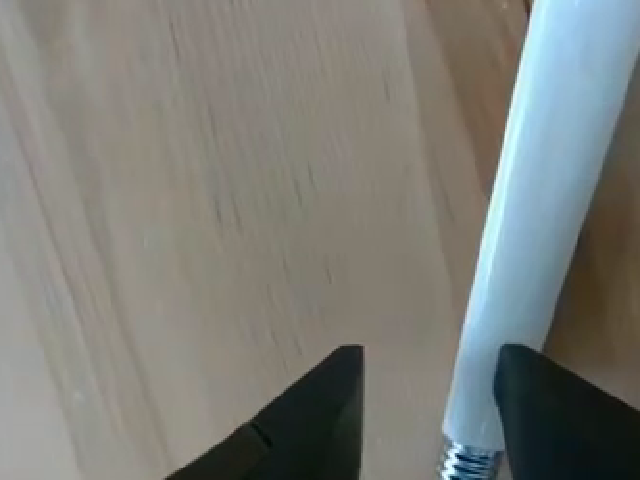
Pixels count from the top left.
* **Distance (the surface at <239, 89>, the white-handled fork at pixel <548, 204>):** 5 cm.
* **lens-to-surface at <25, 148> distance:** 12 cm.
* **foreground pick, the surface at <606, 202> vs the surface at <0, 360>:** The surface at <606, 202>.
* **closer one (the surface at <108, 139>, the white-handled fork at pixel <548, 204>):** The white-handled fork at pixel <548, 204>.
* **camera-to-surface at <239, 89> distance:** 11 cm.
